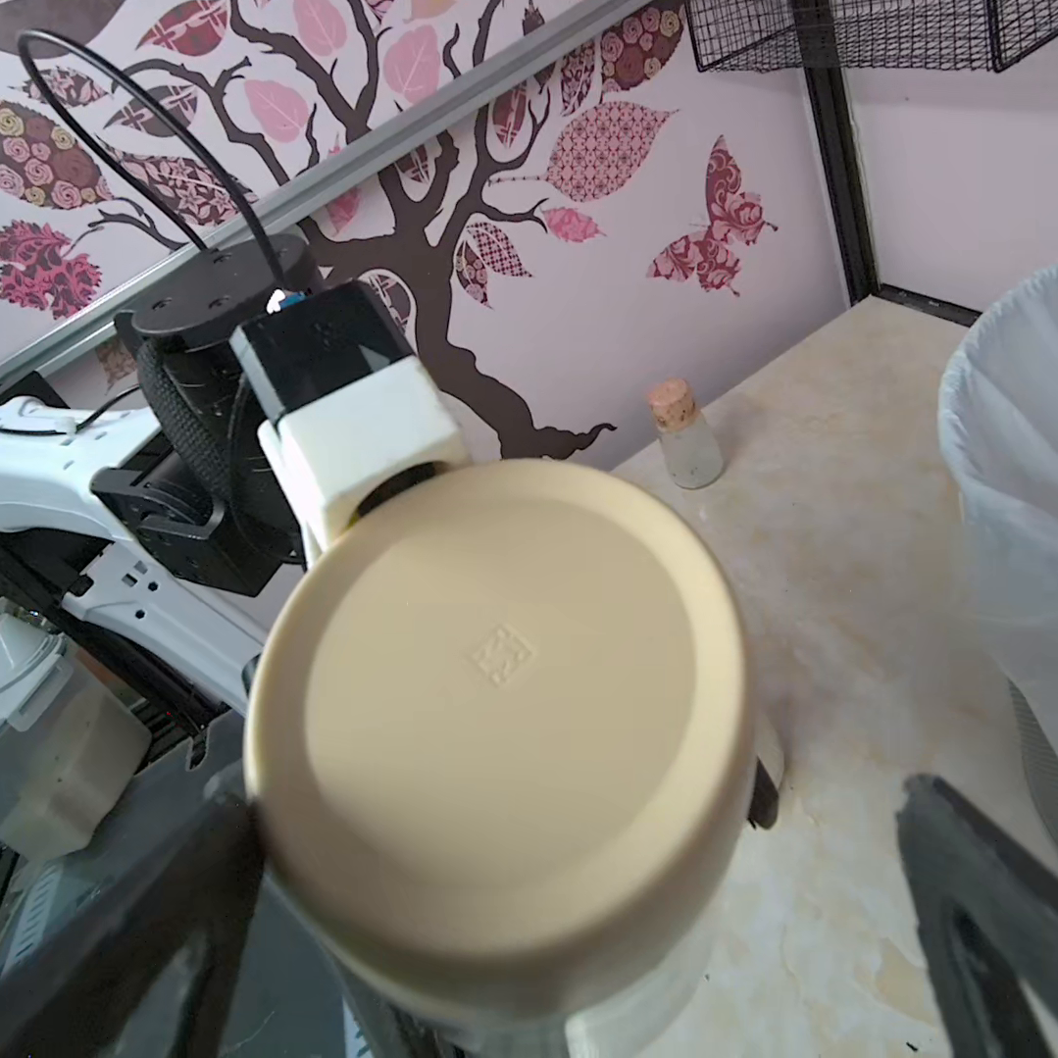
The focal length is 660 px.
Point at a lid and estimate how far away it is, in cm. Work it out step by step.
Pixel: (500, 749)
Edge pixels: (247, 774), (749, 708)
Apparent span = √((749 − 247)² + (774 − 708)²) = 506 px
Actual span ≈ 7.2 cm
Depth = focal length × actual span ÷ apparent span = 660 × 7.2 ÷ 506 = 9.4 cm
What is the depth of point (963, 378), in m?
0.301
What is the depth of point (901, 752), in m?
0.469
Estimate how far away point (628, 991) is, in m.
0.087
